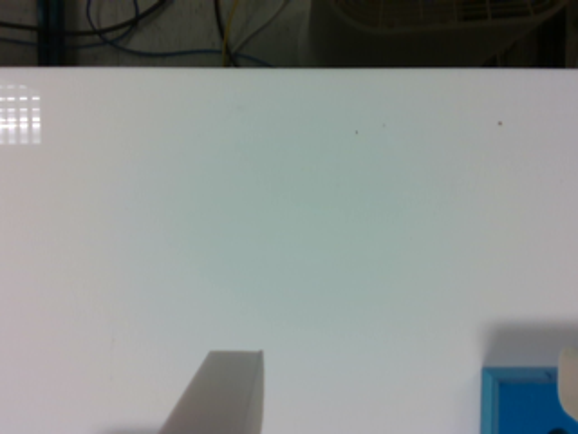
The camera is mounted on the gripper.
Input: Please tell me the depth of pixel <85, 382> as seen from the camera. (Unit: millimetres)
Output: 343 millimetres
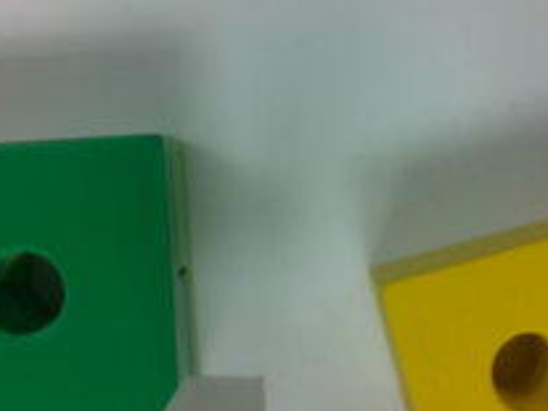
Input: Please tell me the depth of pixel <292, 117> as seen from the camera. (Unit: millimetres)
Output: 192 millimetres
